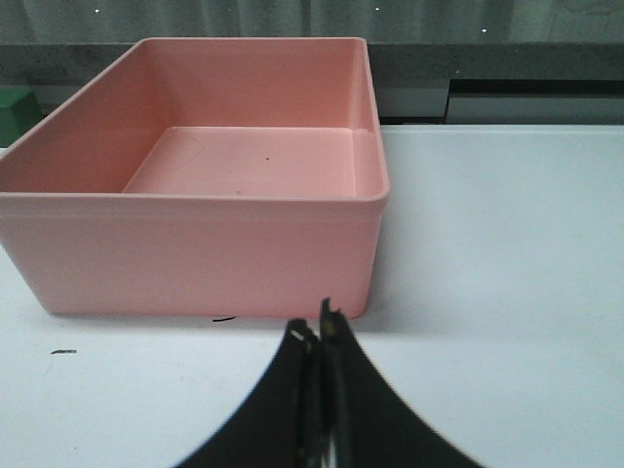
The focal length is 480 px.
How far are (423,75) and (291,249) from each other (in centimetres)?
34.0

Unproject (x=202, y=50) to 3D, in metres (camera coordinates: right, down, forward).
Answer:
(-0.114, -0.184, 0.516)

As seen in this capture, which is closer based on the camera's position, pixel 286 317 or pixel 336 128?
pixel 286 317

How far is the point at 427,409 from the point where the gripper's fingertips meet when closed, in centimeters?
17.7

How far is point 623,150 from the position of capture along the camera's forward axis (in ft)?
1.670

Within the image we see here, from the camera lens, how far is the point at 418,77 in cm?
53.6

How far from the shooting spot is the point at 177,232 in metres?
0.274

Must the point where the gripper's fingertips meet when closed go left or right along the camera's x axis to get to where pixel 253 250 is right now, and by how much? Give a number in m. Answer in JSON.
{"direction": "left", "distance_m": 0.036}

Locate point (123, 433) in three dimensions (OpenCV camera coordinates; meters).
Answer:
(-0.099, 0.112, 0.257)

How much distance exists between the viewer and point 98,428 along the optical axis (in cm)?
26.0

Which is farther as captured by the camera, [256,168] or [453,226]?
[256,168]

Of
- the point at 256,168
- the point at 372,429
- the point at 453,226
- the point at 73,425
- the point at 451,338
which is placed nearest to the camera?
the point at 372,429

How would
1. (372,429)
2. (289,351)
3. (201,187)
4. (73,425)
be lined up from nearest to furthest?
(372,429) → (289,351) → (73,425) → (201,187)

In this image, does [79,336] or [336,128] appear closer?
[79,336]

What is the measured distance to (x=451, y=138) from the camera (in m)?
0.538

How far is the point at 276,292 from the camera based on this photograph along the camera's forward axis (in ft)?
0.989

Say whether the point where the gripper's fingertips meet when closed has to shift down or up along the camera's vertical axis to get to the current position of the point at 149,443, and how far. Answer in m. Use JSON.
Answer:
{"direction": "down", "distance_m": 0.083}

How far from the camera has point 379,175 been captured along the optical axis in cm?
28.2

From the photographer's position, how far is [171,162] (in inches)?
19.68

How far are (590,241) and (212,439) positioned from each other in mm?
397

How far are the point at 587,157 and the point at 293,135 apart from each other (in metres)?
0.310

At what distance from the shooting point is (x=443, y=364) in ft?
0.952

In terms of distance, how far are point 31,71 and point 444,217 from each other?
48.5cm

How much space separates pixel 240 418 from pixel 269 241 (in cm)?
20.2

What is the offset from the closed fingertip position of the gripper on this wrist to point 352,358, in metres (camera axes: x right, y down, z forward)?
(0.005, -0.006, -0.025)

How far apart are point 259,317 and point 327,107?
30.2 centimetres

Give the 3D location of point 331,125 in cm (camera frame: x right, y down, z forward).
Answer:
(2.6, -11.3, 55.8)
